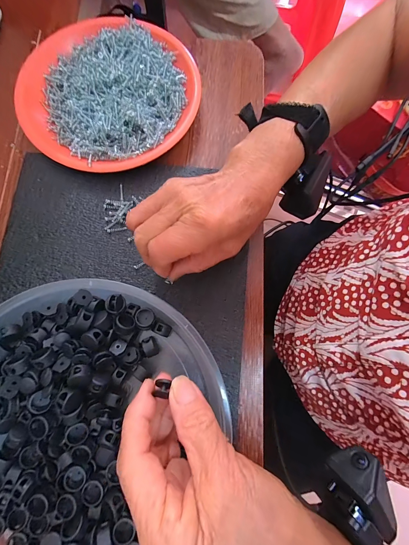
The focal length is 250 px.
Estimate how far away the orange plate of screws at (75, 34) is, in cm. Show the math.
Opposite edges: (13, 91), (201, 91)
True span ≈ 21.1 cm
Span in the image = 201 − 13 = 188 px
Distance from the camera = focal length × true span / span in the image = 250 × 21.1 / 188 = 28.1 cm
